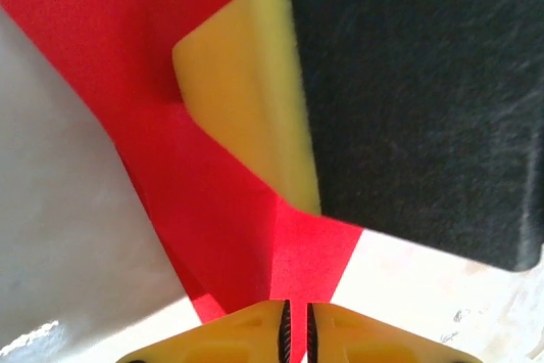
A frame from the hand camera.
the red paper located at <100, 17> L/R of the fingertips: left
forward distance from the fingertips along the approach axis to the red paper located at <100, 17>: 1.1 cm
the red paper located at <100, 17> up/down from approach axis (gripper frame): 6.5 cm up
